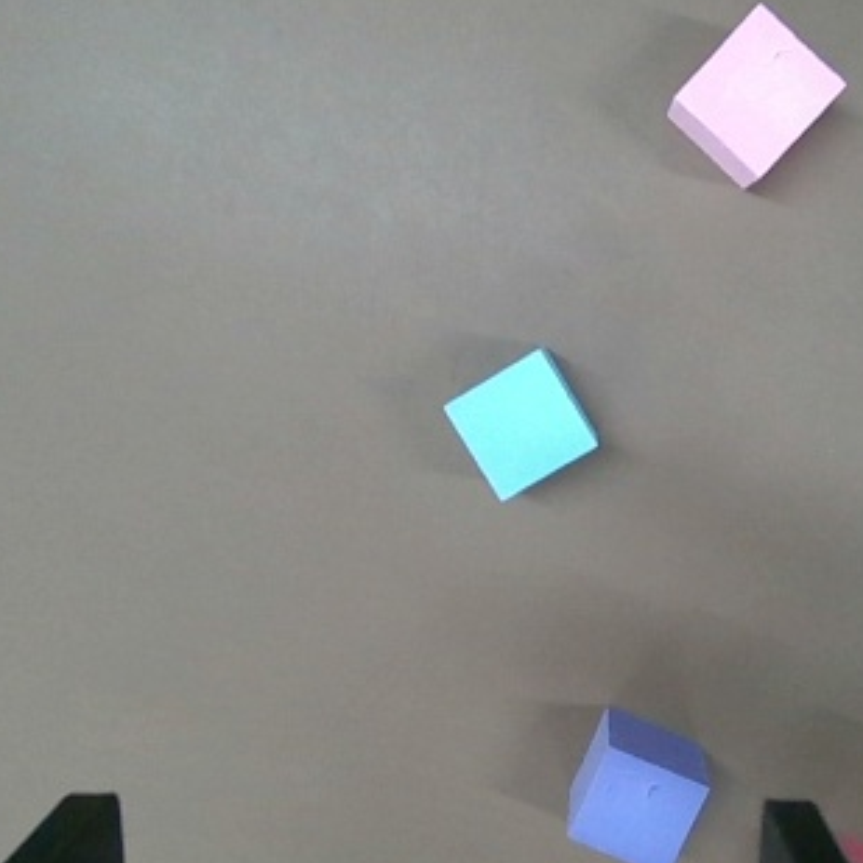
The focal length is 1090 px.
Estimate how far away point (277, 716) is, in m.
0.67
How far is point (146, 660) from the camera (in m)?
0.67
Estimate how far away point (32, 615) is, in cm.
67.2
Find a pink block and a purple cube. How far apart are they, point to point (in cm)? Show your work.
Pink block: at (763, 90), depth ≈ 54.4 cm
Purple cube: at (640, 788), depth ≈ 59.6 cm
Difference in the image plane ≈ 37.2 cm
Depth difference = 59.6 - 54.4 = 5.2 cm
Straight-line distance = √(difference in the image plane² + depth difference²) = √(37.2² + 5.2²) = 37.6 cm
